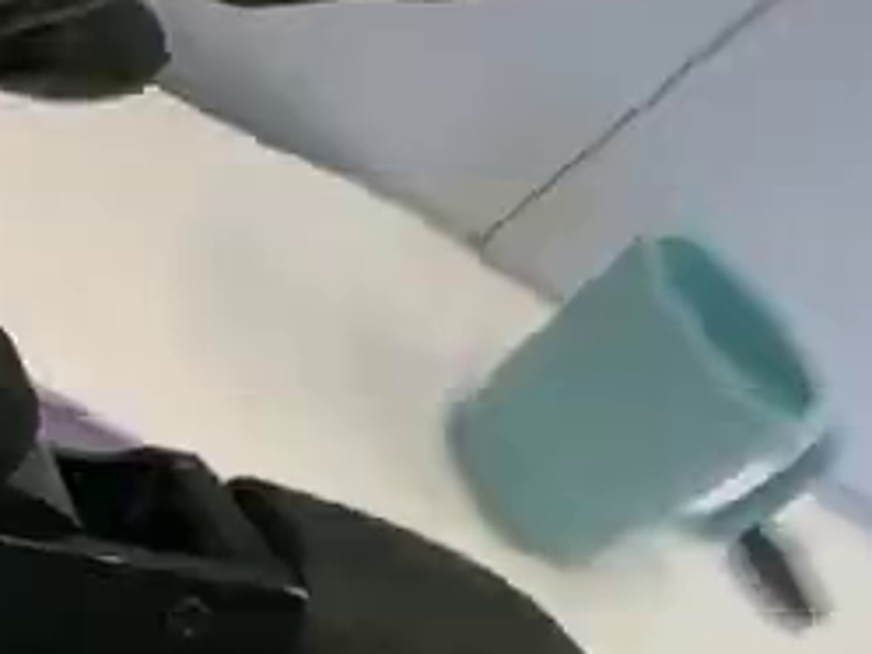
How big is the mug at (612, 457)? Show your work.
Physical size: about 10.0 cm
Opposite edges: (517, 540), (775, 319)
Apparent size = sqrt((775 - 517)^2 + (540 - 319)^2) = 340 px
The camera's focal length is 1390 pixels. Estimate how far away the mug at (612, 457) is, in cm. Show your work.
Depth = focal length * physical size / apparent size = 1390 * 10.0 / 340 = 40.9 cm
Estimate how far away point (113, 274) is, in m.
0.397
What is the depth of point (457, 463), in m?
0.427
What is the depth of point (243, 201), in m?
0.462
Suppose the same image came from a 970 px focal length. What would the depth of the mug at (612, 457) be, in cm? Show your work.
Depth = focal length * physical size / apparent size = 970 * 10.0 / 340 = 28.5 cm
